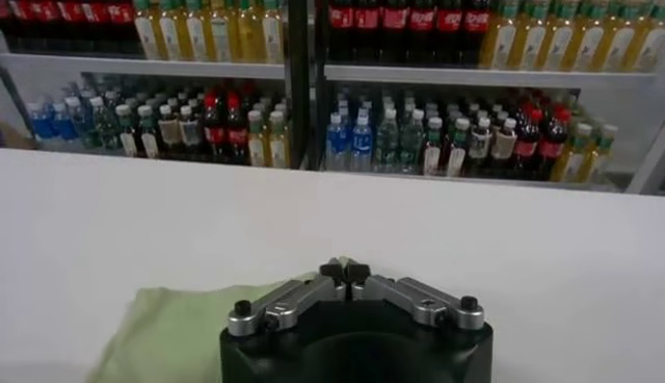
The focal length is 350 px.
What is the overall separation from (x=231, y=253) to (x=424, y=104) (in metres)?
1.036

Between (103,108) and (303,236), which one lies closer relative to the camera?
(303,236)

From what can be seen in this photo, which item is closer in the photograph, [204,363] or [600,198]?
[204,363]

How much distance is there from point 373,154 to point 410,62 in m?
0.295

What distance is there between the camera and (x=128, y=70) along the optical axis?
1.004 m

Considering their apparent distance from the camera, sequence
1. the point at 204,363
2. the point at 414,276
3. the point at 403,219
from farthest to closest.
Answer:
the point at 403,219, the point at 414,276, the point at 204,363

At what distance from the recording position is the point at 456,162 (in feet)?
3.476

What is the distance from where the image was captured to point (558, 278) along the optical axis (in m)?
0.224

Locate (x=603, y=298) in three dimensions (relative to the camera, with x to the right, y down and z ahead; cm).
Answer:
(16.6, 6.4, 21.2)

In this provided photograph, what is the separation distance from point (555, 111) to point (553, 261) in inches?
37.63

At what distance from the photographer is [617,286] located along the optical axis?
219mm

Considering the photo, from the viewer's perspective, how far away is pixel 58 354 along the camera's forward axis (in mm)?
174

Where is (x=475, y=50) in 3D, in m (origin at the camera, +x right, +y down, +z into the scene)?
(0.381, -0.397, 0.939)

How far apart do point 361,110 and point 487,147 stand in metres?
0.399

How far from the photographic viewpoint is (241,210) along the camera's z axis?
0.271m

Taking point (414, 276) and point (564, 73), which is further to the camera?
point (564, 73)

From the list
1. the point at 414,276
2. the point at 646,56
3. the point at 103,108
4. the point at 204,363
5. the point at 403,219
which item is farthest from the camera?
the point at 103,108

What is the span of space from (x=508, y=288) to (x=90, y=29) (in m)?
1.232

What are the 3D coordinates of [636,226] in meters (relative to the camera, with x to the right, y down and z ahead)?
(0.238, 0.024, 0.271)

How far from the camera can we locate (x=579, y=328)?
0.194m

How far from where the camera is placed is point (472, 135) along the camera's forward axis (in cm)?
102.2

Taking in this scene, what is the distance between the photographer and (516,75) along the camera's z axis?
2.988ft

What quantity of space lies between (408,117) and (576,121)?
1.598 ft
